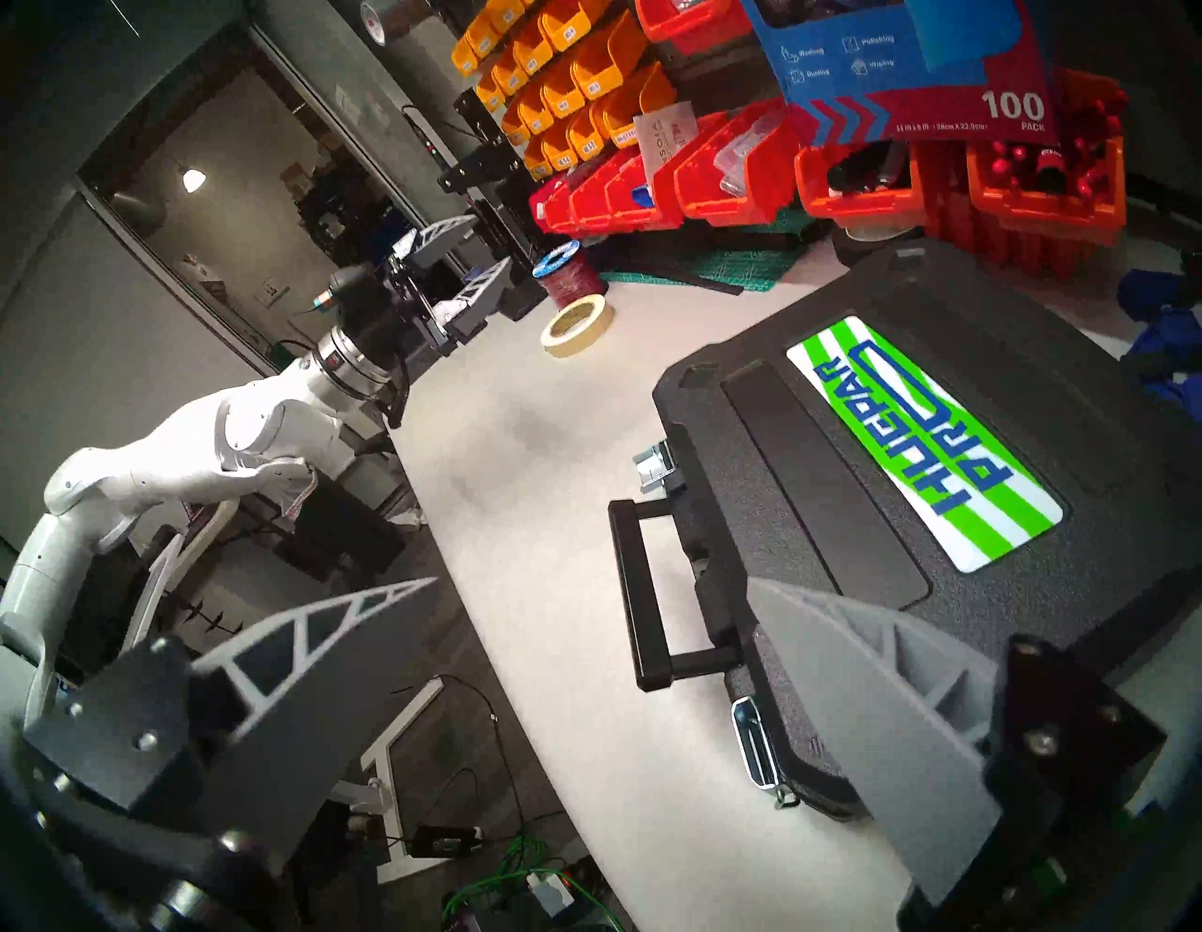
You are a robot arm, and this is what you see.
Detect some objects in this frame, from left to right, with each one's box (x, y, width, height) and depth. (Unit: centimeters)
orange plastic storage bin: [451, 35, 28, 40]; 68.8 cm
orange plastic storage bin: [465, 13, 35, 47]; 60.7 cm
orange plastic storage bin: [475, 71, 31, 41]; 74.2 cm
orange plastic storage bin: [500, 96, 31, 51]; 78.1 cm
orange plastic storage bin: [512, 17, 43, 59]; 58.9 cm
orange plastic storage bin: [518, 82, 36, 53]; 70.5 cm
orange plastic storage bin: [538, 0, 72, 52]; 51.5 cm
orange plastic storage bin: [539, 55, 47, 64]; 64.4 cm
masking tape roll: [541, 295, 73, 63]; 71.0 cm
orange plastic storage bin: [541, 121, 38, 50]; 74.3 cm
orange plastic storage bin: [568, 99, 40, 62]; 66.1 cm
orange plastic storage bin: [571, 9, 77, 91]; 56.1 cm
orange plastic storage bin: [601, 61, 75, 87]; 52.3 cm
green mat: [601, 207, 214, 85]; 53.6 cm
orange plastic storage bin: [606, 114, 121, 116]; 50.8 cm
orange plastic storage bin: [636, 0, 116, 54]; 30.2 cm
orange plastic storage bin: [675, 99, 126, 127]; 39.3 cm
orange plastic storage bin: [794, 145, 131, 85]; 28.9 cm

